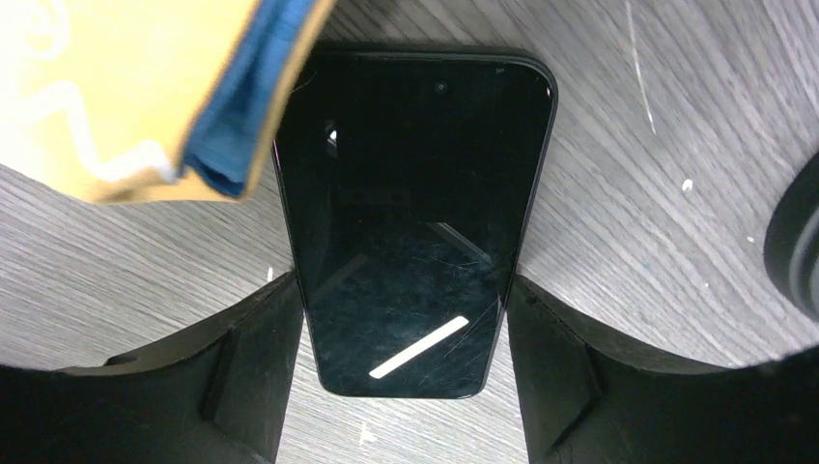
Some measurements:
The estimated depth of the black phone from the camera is 108 mm.
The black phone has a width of 72 mm.
